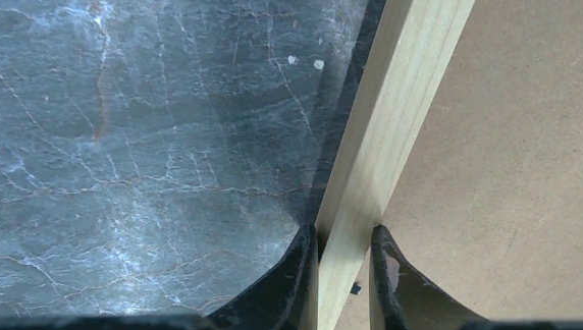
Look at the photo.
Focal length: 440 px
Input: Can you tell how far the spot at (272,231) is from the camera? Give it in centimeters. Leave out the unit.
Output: 15.3
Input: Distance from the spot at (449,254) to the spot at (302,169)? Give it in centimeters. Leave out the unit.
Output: 7.0
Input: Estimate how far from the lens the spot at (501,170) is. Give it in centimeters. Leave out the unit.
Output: 14.0
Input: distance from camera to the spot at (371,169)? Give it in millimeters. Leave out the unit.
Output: 127
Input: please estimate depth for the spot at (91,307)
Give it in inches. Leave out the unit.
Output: 6.5
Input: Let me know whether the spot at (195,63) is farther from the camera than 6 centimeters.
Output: yes
